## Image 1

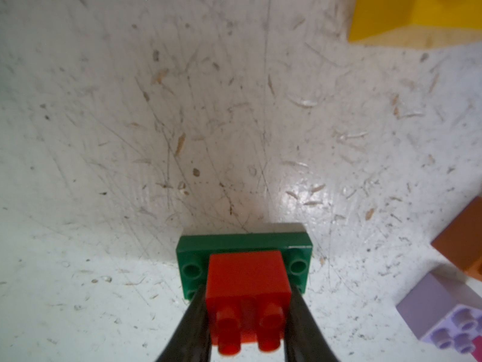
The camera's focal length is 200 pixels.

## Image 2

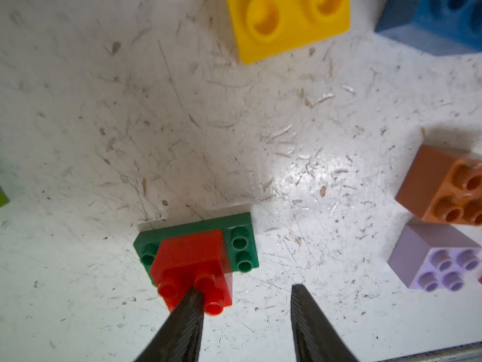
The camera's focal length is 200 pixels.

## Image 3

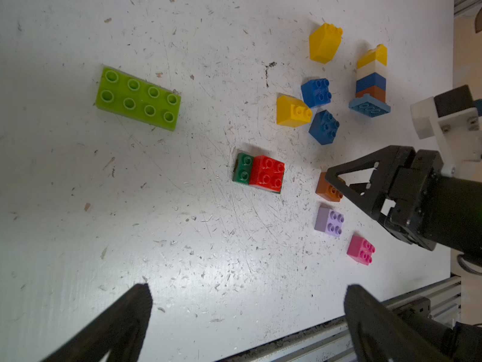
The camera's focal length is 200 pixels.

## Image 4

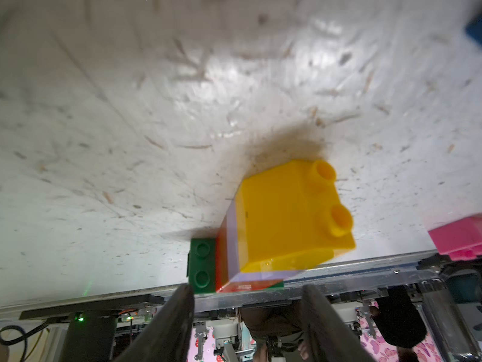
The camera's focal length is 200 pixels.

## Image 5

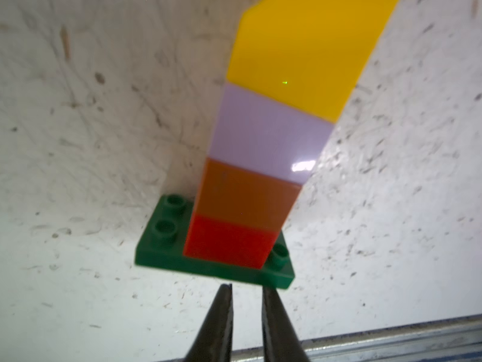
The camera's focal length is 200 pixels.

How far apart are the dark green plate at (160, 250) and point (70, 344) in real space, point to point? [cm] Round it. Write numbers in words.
sixteen centimetres
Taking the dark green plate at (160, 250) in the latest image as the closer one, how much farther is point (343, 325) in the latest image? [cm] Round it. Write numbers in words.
nine centimetres
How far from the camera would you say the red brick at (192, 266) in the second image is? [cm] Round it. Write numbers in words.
nine centimetres
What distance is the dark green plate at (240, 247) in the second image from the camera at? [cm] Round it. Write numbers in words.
eleven centimetres
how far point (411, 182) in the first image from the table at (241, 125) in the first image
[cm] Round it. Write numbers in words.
eight centimetres
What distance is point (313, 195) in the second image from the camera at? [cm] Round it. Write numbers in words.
eleven centimetres
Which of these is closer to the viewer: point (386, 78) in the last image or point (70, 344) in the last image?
point (386, 78) in the last image
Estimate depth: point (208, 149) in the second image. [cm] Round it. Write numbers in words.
ten centimetres
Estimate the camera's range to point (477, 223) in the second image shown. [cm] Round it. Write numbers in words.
nine centimetres
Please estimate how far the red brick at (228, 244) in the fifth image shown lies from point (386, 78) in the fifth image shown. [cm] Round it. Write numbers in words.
nine centimetres
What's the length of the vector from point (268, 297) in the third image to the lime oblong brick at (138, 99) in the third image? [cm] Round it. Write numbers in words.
twenty-five centimetres
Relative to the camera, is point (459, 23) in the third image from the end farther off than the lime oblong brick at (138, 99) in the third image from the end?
yes
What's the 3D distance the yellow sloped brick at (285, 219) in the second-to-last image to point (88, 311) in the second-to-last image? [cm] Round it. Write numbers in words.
thirty-seven centimetres
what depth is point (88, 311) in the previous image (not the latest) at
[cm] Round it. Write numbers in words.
thirty centimetres
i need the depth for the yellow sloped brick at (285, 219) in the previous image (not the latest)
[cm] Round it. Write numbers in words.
seven centimetres
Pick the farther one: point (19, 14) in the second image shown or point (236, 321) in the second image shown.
point (236, 321) in the second image shown
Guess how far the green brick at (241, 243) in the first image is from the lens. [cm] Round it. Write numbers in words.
nine centimetres
